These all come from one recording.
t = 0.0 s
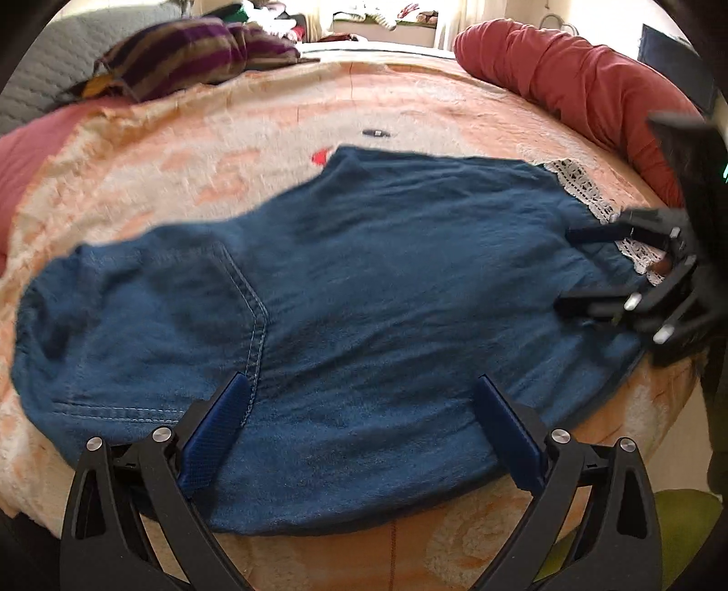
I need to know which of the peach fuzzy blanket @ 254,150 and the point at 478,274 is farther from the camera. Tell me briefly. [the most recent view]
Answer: I'd go with the peach fuzzy blanket @ 254,150.
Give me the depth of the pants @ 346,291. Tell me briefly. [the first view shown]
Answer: Roughly 5.2 in.
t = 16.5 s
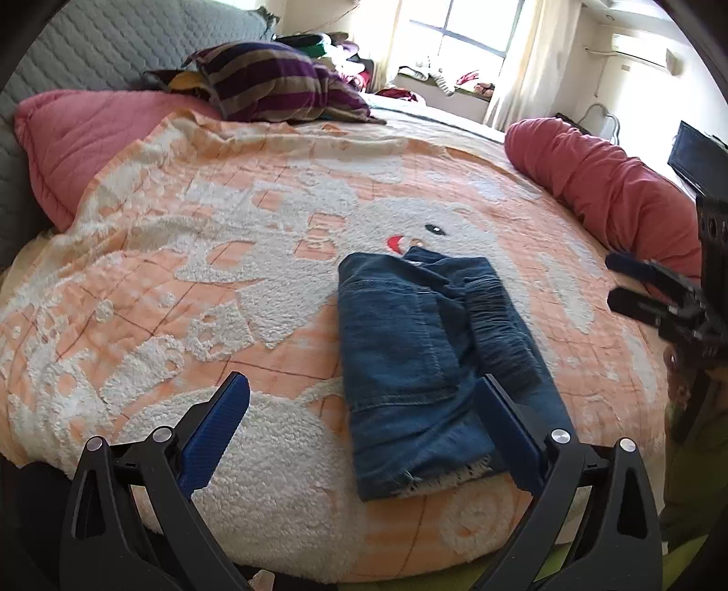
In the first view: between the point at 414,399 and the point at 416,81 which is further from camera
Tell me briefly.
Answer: I'd go with the point at 416,81.
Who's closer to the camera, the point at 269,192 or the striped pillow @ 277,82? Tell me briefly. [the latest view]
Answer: That would be the point at 269,192.
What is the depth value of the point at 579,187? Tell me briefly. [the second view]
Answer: 21.9 in from the camera.
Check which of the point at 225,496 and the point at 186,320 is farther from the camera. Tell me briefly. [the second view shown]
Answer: I'd go with the point at 186,320.
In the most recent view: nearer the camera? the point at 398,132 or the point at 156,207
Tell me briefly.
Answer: I'd say the point at 156,207.
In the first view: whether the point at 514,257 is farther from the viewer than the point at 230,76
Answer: No.
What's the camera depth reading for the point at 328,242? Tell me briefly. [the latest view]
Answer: About 12.6 in.
